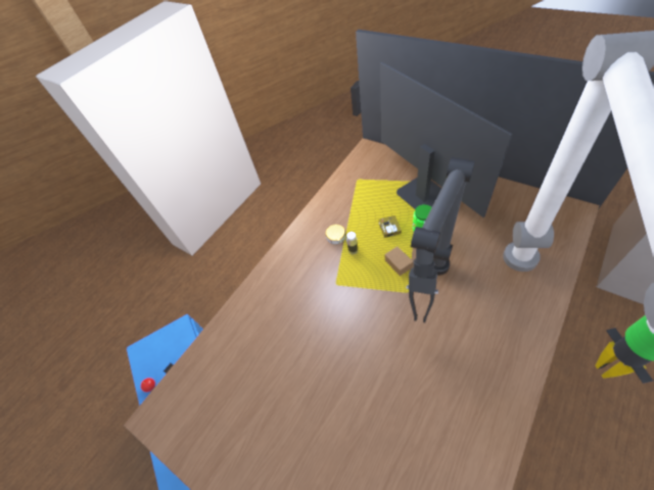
Q: For this image, determine the depth of the can at pixel (335, 234). Answer in feet. No need to be exact. Tell me briefly.
A: The can at pixel (335, 234) sits 5 ft from the camera.
Q: Based on this photo, what's the distance between the can at pixel (335, 234) and the monitor at pixel (438, 139)? Answer in feet. No need to be exact. Tell me briefly.
A: The can at pixel (335, 234) and the monitor at pixel (438, 139) are 2 ft apart.
Q: I'd like the distance from the camera to the box at pixel (399, 260). Answer in feet. No need to be exact. Tell me briefly.
A: Looking through the camera, the box at pixel (399, 260) is about 5 ft away.
Q: Where along the depth axis is the monitor at pixel (438, 139), counting from the camera? Answer in feet. No need to be exact. Tell me briefly.
A: The monitor at pixel (438, 139) has a depth from the camera of 4 ft.
Q: Determine whether the spot at (422, 446) is positioned farther from the camera than the spot at (131, 437). (yes/no)
A: no
Q: Judging by depth only, is the spot at (392, 252) nearer to the viewer than the spot at (639, 185)? (yes/no)
A: no
